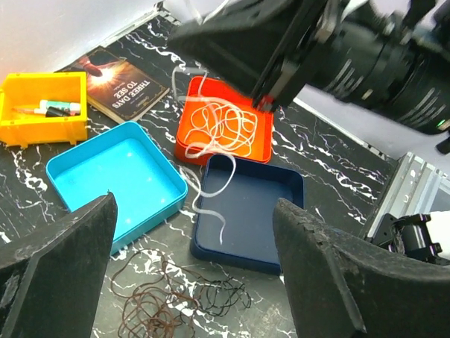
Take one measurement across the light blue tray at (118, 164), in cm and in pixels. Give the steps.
Actual size: about 19.7 cm
Edges: (89, 139), (149, 229)
Size in pixels = sqrt((149 - 89)^2 + (229 - 139)^2) = 108 px
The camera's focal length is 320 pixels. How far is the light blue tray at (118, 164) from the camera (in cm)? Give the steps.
Depth = focal length * actual size / size in pixels = 320 * 19.7 / 108 = 58.4 cm
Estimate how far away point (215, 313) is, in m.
0.511
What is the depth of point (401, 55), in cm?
19.4
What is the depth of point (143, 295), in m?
0.507
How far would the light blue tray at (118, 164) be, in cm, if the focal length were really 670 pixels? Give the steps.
Depth = focal length * actual size / size in pixels = 670 * 19.7 / 108 = 122.2 cm
